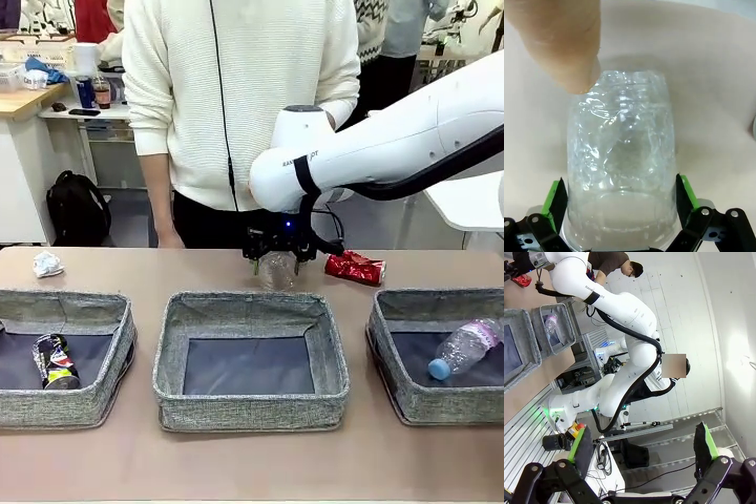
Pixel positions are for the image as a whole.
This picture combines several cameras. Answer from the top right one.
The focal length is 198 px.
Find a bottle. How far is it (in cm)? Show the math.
Position in the image: (621, 153)
Opposite edges: (567, 160), (676, 161)
Size in pixels = √((676 - 567)² + (161 - 160)²) = 109 px
Physical size ≈ 8.8 cm
Depth = focal length × physical size / size in pixels = 198 × 8.8 / 109 = 16.0 cm
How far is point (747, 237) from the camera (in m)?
0.07
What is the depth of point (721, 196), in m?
0.17
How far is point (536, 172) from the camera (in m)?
0.18
